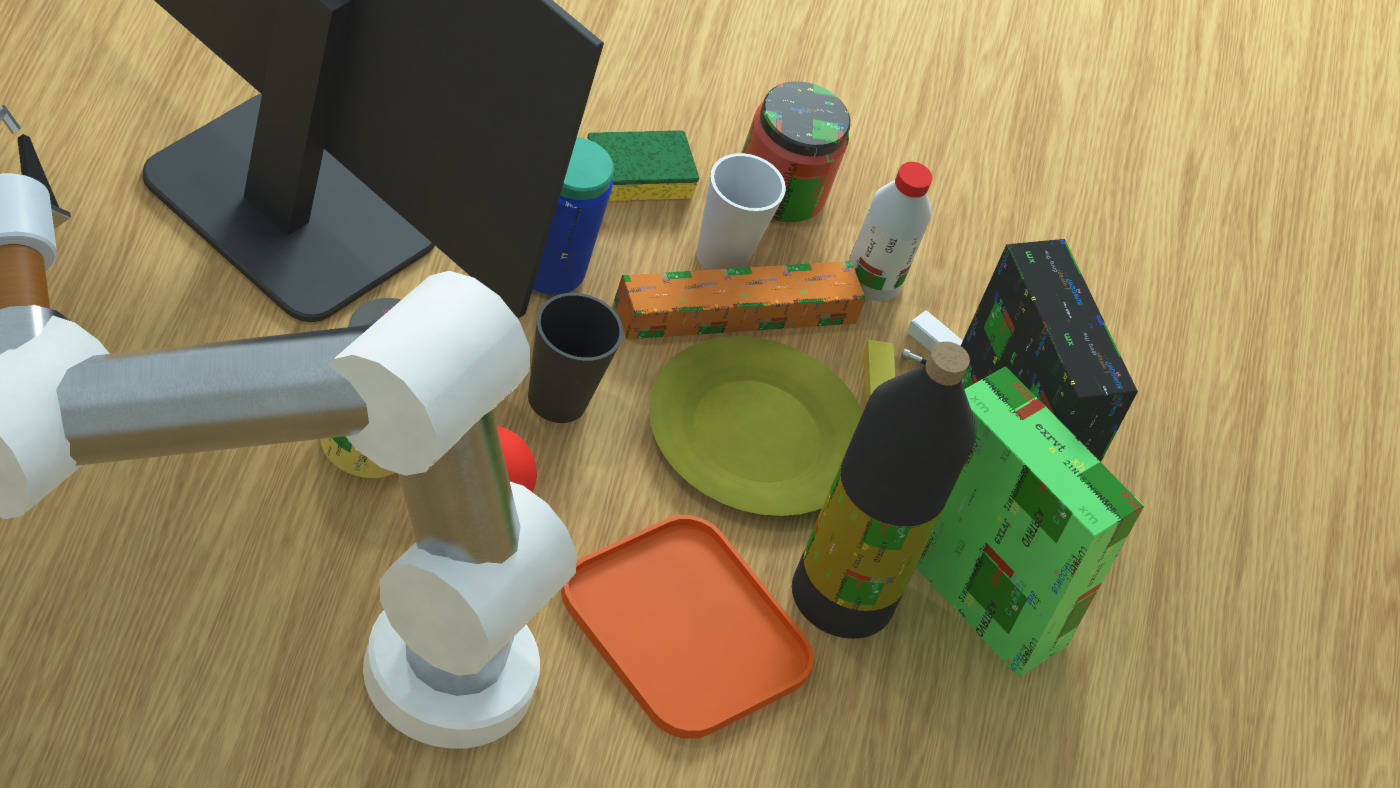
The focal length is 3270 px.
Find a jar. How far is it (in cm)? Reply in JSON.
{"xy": [801, 144], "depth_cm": 285.6}
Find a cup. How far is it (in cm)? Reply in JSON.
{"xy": [571, 354], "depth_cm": 273.8}
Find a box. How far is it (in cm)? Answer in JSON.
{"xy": [1026, 527], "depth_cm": 258.3}
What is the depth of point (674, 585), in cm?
264.6
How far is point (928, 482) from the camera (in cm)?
249.9
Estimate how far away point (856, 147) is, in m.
3.015
